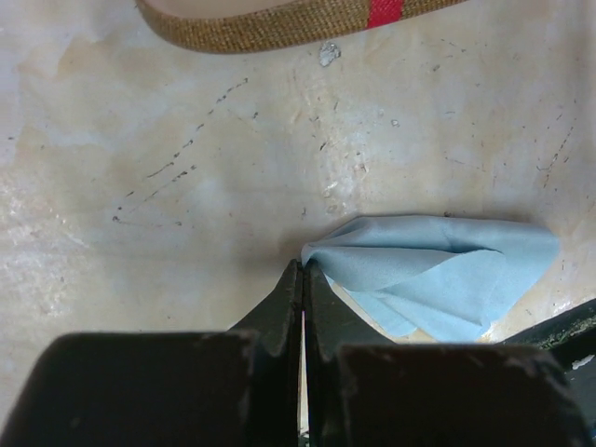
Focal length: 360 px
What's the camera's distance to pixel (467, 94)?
I'd say 0.157 m.
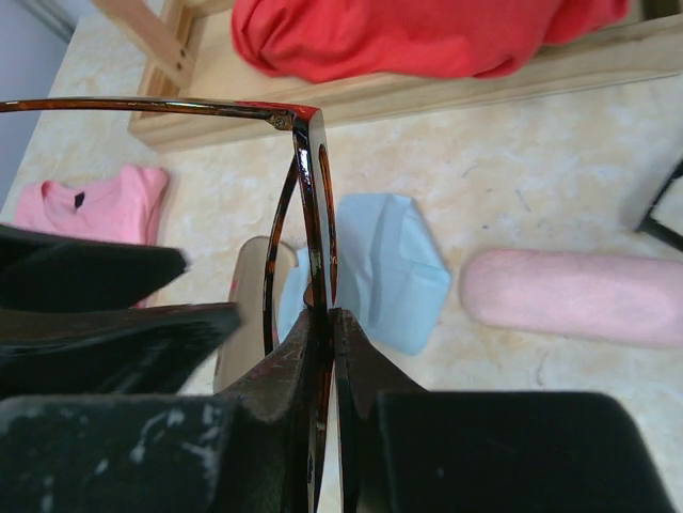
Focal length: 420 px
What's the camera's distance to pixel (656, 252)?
I'd say 0.313 m.
